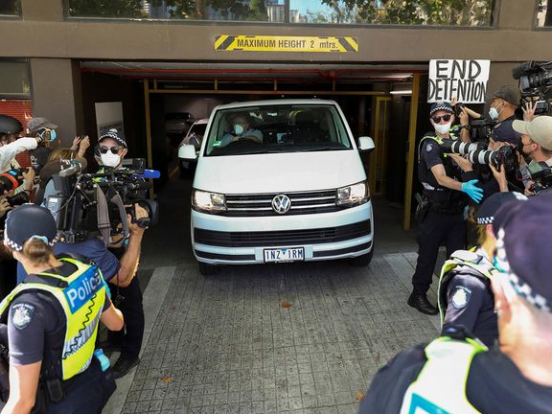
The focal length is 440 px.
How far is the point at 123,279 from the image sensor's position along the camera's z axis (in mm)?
2969

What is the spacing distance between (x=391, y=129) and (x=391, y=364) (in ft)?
26.0

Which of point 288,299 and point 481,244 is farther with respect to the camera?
point 288,299

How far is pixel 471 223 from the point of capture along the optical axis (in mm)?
3941

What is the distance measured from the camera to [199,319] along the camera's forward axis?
170 inches

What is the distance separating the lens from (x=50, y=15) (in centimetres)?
509

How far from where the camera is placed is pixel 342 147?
534 cm

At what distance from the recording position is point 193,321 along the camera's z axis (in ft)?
14.0

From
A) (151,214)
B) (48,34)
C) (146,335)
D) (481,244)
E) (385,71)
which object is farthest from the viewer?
(385,71)

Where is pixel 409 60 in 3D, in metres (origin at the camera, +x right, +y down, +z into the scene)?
(1.70, -1.86, 5.62)

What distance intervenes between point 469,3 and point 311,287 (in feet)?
13.7

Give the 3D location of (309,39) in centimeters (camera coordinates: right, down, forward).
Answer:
(41, -205, 544)

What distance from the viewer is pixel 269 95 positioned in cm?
921

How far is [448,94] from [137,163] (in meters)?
4.00

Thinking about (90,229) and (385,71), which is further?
(385,71)

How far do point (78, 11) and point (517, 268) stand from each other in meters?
5.69

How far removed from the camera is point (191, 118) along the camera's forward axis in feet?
44.1

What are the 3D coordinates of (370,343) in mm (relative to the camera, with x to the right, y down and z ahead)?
(812, 1175, 3806)

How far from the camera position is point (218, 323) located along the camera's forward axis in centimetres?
422

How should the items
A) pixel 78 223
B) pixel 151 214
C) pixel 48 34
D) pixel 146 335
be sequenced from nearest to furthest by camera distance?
pixel 78 223, pixel 151 214, pixel 146 335, pixel 48 34

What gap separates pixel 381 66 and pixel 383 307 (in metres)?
3.47

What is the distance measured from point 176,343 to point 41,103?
3.34m

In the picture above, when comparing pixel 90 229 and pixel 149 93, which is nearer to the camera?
pixel 90 229
